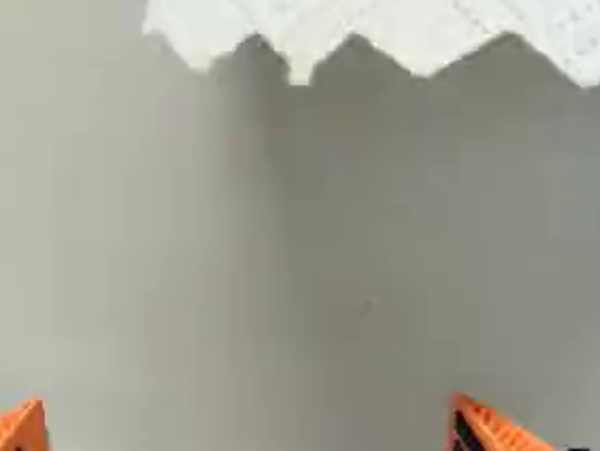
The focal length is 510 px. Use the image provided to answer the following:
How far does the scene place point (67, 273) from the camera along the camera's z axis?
36.6 centimetres

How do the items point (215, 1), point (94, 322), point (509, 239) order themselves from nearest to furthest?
1. point (215, 1)
2. point (509, 239)
3. point (94, 322)

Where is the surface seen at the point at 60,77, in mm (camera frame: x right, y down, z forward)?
(-154, -94, 326)

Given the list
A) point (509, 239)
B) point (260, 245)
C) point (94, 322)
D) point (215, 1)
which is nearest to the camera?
point (215, 1)

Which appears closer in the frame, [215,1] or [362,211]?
[215,1]

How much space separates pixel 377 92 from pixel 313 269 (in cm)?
11.0

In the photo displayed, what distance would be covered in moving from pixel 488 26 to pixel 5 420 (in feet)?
0.527

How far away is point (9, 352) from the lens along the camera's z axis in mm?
401

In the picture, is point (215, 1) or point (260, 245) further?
point (260, 245)

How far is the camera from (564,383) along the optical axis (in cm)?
31.9

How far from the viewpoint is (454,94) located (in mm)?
288

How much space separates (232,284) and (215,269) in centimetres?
1.5

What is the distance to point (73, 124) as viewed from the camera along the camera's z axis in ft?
1.090

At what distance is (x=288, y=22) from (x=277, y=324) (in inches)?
10.51

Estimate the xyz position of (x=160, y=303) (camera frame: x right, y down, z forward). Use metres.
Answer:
(-0.102, 0.057, 0.358)

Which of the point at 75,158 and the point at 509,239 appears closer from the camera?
the point at 509,239

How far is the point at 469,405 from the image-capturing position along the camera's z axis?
16.7 centimetres

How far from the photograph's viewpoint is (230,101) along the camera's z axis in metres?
0.310

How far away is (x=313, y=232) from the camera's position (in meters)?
0.323

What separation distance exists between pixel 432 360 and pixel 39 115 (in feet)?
1.003

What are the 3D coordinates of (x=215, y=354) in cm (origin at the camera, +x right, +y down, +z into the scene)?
(-6.2, 9.5, 36.1)

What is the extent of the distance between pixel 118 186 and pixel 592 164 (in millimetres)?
277

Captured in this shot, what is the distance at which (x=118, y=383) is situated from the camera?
387mm
